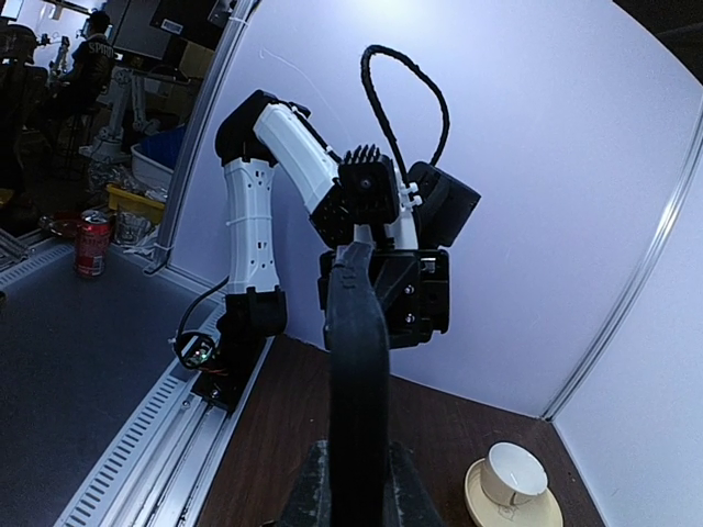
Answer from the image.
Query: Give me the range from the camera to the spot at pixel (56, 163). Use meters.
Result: 2.553
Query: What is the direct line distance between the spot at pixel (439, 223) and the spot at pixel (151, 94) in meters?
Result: 1.190
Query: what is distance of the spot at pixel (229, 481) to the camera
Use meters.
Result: 0.372
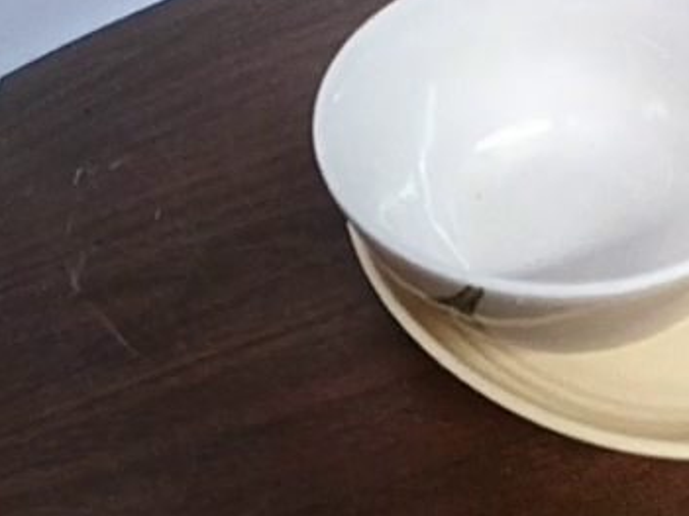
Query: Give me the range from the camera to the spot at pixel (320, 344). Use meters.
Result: 0.202
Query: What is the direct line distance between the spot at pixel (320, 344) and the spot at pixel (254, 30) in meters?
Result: 0.194
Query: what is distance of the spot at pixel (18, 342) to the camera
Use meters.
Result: 0.239
